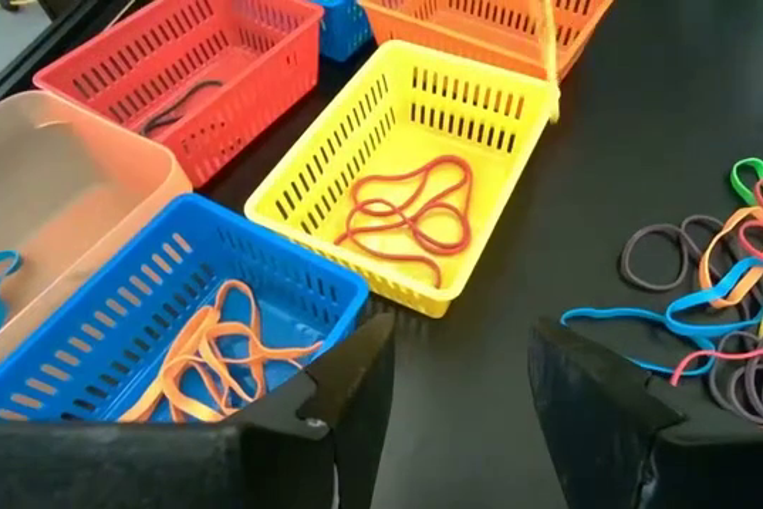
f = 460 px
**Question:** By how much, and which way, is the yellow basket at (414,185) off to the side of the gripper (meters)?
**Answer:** left 0.013 m

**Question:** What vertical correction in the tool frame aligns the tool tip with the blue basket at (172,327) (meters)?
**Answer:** down 0.063 m

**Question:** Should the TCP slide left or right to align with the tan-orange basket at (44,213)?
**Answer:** left

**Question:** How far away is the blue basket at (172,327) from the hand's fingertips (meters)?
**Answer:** 0.199 m

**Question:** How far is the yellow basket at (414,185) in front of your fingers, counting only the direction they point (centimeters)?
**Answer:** 19.8 cm

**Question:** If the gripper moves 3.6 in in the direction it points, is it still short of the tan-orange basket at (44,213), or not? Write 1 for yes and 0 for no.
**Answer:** 1

